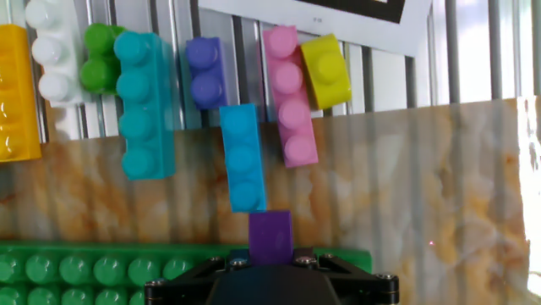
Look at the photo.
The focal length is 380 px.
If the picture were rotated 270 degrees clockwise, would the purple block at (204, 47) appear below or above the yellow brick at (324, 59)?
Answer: Below.
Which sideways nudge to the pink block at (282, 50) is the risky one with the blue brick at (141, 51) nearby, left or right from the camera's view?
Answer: Left.
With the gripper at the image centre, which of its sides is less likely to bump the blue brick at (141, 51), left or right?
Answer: Right.
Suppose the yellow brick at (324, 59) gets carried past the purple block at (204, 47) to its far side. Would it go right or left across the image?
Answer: Left.
